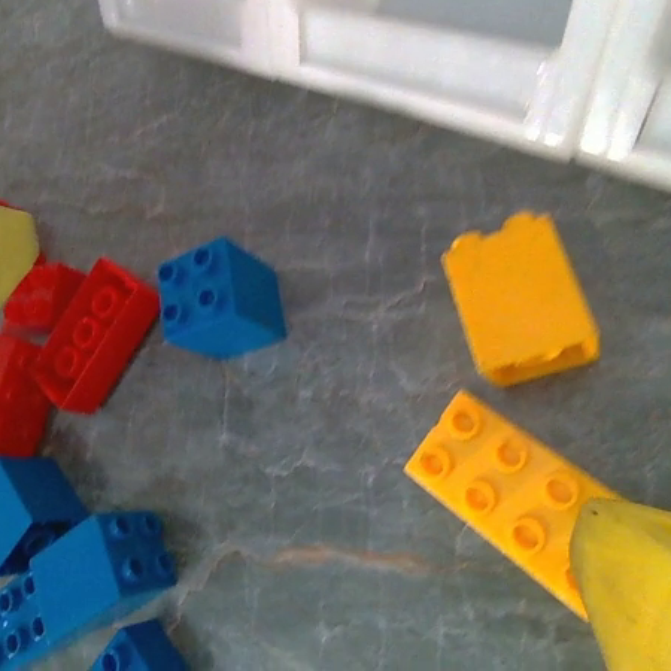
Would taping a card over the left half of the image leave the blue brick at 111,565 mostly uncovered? no
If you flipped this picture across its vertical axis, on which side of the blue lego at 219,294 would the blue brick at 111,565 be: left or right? right
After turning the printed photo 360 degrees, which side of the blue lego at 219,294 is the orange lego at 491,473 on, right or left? right
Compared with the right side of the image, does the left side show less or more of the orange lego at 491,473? less
